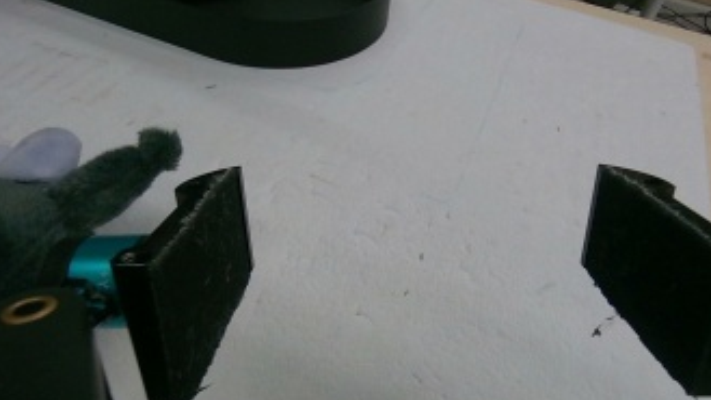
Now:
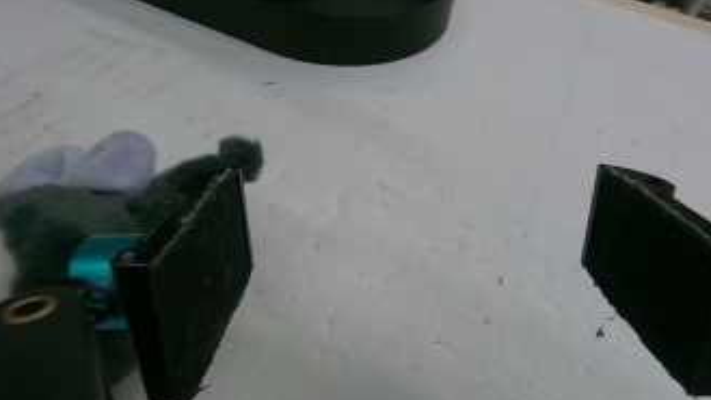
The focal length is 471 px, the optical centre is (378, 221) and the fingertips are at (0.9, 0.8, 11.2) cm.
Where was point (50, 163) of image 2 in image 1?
out of view
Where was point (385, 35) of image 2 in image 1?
[323, 38]
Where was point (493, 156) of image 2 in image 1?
[422, 145]
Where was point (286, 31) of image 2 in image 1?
[225, 37]
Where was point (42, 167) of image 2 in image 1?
out of view
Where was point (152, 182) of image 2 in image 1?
[72, 172]
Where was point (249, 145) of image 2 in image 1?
[167, 135]
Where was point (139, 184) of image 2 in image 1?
[59, 174]
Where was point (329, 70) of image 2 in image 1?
[269, 73]
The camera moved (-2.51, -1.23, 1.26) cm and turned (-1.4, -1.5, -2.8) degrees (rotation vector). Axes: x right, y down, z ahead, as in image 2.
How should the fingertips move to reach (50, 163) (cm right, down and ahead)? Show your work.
Match in image 1: out of view, so can't triangulate
Depth ≈ 14.4 cm
Right of the camera = (x − centre x) × depth ÷ focal length = (50 − 378) × 14.4 ÷ 471 = -10.0 cm
Down from the camera = (y − centre y) × depth ÷ focal length = (163 − 221) × 14.4 ÷ 471 = -1.8 cm
From the fingertips = (right, down, depth) − fingertips = (-10.0, -1.8, 14.4) − (0.9, 0.8, 11.2) = (-10.9, -2.6, 3.2) cm
If I closed now, would that point be between the fingertips? no
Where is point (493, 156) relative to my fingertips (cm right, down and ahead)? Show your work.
Match in image 1: (422, 145)
Lens distortion: small
With the camera's turn undone = (422, 145) rotated by (1.4, 1.5, 2.8) degrees = (439, 135)
Parallax in x = 439 − 493 = -54 px
Pixels from centre = 439 − 378 = 61 px
Depth = (focal length × move right − pixels from centre × move ahead) ÷ parallax = (471 × (-2.51) − 61 × 1.26) ÷ (-54) = (-1182.21 − 76.86) ÷ (-54) = -1259.07 ÷ (-54) = 23.3 cm
Right of the camera = (x − centre x) × depth ÷ focal length = (493 − 378) × 23.3 ÷ 471 = 5.7 cm
Down from the camera = (y − centre y) × depth ÷ focal length = (156 − 221) × 23.3 ÷ 471 = -3.2 cm
From the fingertips = (right, down, depth) − fingertips = (5.7, -3.2, 23.3) − (0.9, 0.8, 11.2) = (4.8, -4.0, 12.1) cm
If I closed now, would that point be between the fingertips? no
